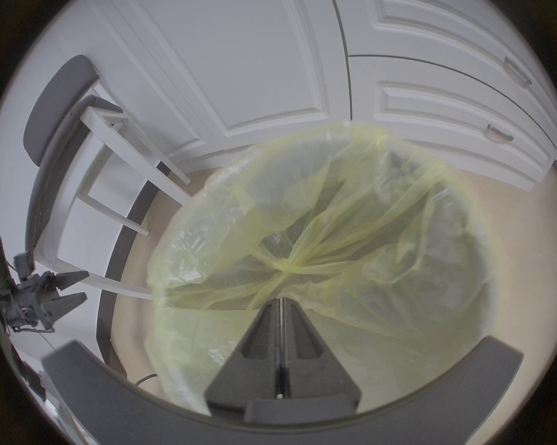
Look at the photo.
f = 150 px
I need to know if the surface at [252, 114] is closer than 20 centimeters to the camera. No
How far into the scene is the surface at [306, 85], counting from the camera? The distance from the camera to the surface at [306, 85] is 23.4 centimeters.
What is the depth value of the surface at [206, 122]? The camera sees the surface at [206, 122] at a depth of 36.7 centimeters.
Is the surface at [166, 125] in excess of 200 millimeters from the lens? Yes
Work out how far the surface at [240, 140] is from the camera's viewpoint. The surface at [240, 140] appears at a camera distance of 41.9 centimeters.
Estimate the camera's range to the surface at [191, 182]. The distance between the lens and the surface at [191, 182] is 62.0 centimeters.
